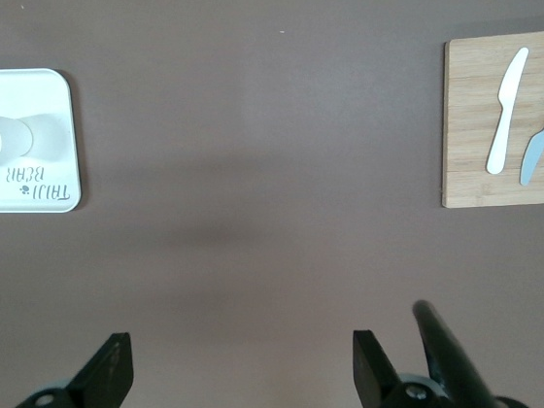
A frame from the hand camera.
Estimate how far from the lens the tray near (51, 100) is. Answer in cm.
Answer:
56.4 cm
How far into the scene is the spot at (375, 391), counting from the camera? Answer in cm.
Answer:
11.7 cm
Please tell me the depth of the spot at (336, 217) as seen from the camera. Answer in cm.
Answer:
58.6 cm
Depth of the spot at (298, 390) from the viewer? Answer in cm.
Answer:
65.2 cm
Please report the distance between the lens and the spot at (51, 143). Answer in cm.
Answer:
57.8 cm
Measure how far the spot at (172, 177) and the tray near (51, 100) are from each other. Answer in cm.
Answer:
21.8 cm
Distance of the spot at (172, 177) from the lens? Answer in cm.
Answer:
58.4 cm
